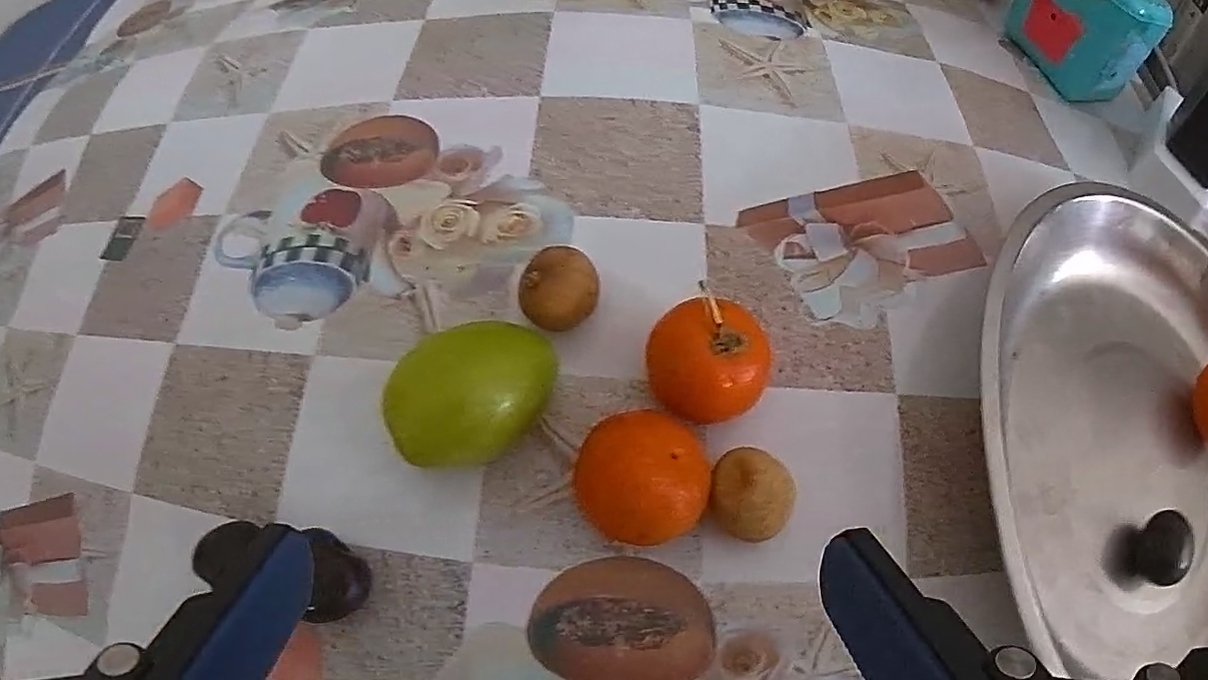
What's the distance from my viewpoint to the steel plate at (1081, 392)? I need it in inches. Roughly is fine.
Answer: 7 in.
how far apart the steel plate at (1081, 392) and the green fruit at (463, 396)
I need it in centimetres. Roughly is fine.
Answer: 23 cm.
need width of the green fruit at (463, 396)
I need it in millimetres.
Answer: 46 mm.
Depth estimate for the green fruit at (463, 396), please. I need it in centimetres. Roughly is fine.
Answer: 16 cm.
